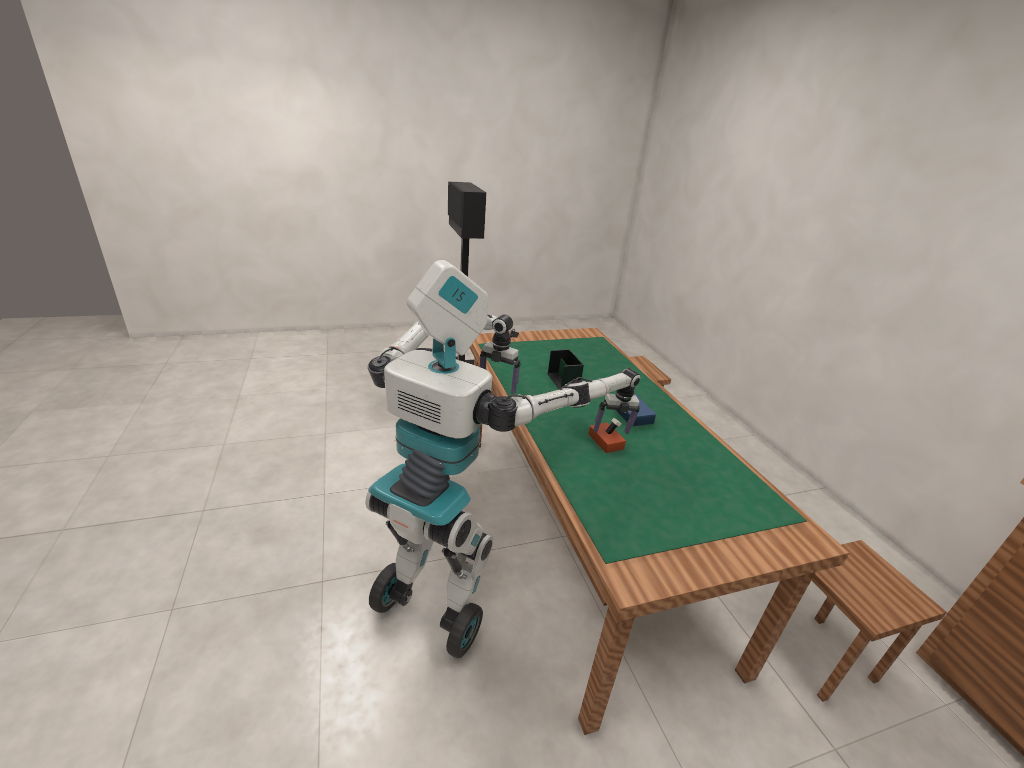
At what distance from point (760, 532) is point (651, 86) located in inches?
169.49

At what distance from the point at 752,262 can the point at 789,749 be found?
9.716 ft

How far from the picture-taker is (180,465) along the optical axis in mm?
2866

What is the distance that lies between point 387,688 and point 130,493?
184.6 centimetres

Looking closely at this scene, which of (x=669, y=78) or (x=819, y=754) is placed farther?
(x=669, y=78)

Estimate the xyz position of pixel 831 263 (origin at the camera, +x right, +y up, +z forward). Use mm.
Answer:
(1962, 740, 3012)

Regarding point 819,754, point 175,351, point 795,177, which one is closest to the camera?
point 819,754

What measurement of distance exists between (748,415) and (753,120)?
2.13m

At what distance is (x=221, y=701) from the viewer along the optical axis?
1790 millimetres

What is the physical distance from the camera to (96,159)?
3.57 meters

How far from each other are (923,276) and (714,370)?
1658 mm

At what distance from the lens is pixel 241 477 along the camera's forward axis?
9.250 feet

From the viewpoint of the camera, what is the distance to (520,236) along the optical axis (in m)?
4.81

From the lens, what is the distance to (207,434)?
10.295ft

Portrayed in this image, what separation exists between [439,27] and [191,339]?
3.29 metres

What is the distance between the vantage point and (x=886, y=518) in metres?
2.81

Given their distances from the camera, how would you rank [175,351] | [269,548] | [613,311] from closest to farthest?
[269,548] → [175,351] → [613,311]

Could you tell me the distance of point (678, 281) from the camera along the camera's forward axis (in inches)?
174.15

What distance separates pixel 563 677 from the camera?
1.97 meters

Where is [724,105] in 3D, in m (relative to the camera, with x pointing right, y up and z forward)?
(1.619, 2.122, 3.737)

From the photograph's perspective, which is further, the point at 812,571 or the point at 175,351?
the point at 175,351

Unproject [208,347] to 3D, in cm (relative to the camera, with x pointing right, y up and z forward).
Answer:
(-257.8, 31.0, 416.6)

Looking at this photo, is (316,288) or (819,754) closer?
(819,754)
